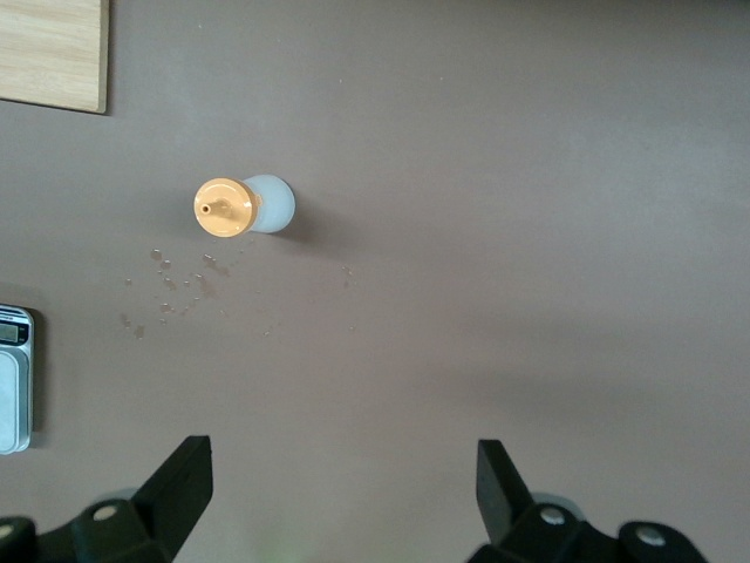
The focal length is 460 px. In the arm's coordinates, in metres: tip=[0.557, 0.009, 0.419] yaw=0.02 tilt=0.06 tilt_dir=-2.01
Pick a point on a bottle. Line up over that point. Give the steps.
Bottle: pixel (240, 205)
Spot straight below the gripper: (374, 275)
Gap right in the picture ≈ -0.115 m
Gap up in the picture ≈ 0.088 m
Picture right, in the arm's axes = (cos(yaw), sin(yaw)) = (cos(0.02), sin(0.02)) = (1.000, 0.020)
Picture up, in the arm's axes = (-sin(yaw), cos(yaw)) = (-0.020, 1.000)
Move = gap right × picture right + gap up × picture up = -0.115 × (1.000, 0.020) + 0.088 × (-0.020, 1.000) = (-0.117, 0.086) m
New position = tip + move = (0.557, 0.009) + (-0.117, 0.086) = (0.440, 0.095) m
Distance to move = √((-0.117)² + 0.086²) = 0.145 m
Lined up before moving (within 0.02 m)? 0.145 ≥ 0.02, so no
